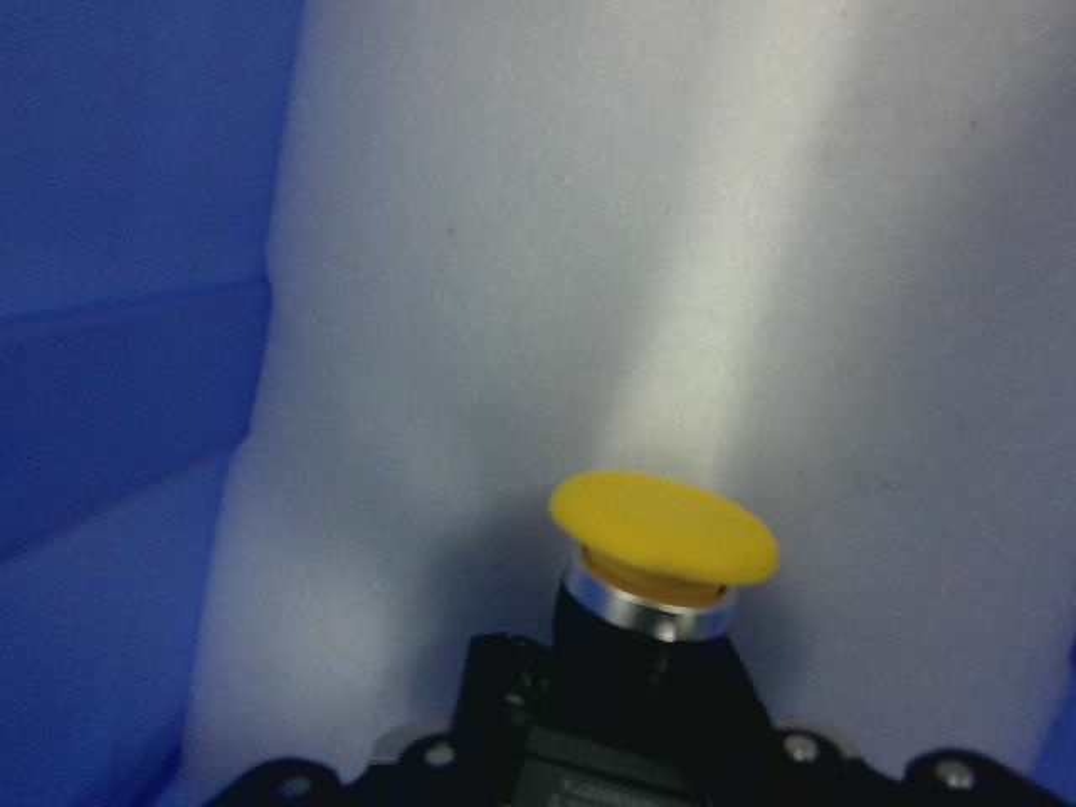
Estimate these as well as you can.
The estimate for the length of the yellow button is 4.4 cm.
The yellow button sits 14.3 cm from the camera.
